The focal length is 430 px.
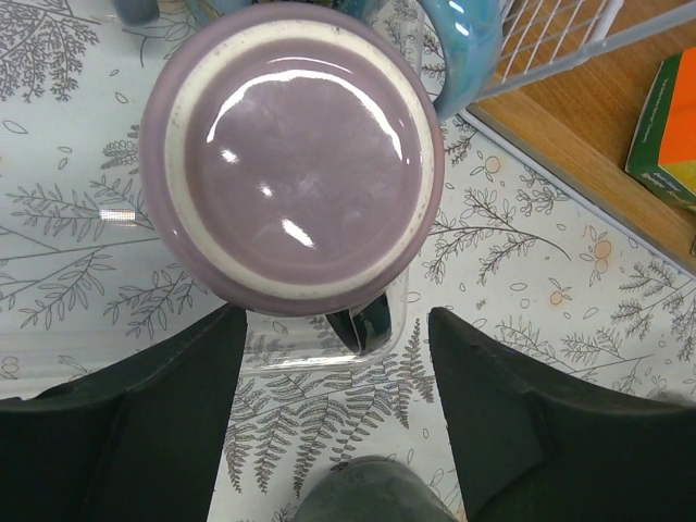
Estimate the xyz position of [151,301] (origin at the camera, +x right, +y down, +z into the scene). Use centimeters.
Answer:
(-8.1, 1.6, 18.4)

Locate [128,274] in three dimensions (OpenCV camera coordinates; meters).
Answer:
(-0.089, 0.004, 0.180)

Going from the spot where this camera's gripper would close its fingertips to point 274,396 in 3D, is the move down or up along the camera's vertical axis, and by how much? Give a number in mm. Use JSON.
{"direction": "down", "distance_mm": 46}

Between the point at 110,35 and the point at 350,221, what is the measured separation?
0.436ft

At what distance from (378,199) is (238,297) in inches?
1.76

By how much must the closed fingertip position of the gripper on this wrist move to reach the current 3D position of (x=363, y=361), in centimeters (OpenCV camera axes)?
(1.4, 3.1, 6.9)

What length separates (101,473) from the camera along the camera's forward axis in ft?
0.204

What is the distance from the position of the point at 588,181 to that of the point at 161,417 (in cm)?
23.7

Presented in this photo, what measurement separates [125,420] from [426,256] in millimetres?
174

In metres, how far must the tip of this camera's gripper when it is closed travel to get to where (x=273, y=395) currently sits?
0.079

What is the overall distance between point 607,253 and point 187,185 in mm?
252

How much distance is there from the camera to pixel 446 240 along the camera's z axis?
8.75 inches

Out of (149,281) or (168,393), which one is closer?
(168,393)

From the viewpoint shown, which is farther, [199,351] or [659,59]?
[659,59]

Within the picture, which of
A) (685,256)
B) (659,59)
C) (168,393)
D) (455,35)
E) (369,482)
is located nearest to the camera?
(168,393)

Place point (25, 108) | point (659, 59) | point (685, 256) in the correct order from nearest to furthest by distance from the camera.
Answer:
point (25, 108), point (659, 59), point (685, 256)

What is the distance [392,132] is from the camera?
0.366ft

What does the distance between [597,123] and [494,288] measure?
10.3 centimetres

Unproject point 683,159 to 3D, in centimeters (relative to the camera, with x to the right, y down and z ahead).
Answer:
(16.4, -5.0, 20.1)

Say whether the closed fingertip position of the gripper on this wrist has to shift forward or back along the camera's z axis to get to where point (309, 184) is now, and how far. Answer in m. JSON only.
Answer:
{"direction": "back", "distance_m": 0.040}

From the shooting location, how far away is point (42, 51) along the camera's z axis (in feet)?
0.525

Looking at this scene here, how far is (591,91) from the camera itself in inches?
8.66

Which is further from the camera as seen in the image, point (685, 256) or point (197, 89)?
point (685, 256)

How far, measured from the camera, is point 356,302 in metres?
0.120

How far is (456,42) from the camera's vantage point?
0.109 m

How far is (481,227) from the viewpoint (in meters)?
0.227

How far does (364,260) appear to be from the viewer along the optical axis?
0.115m
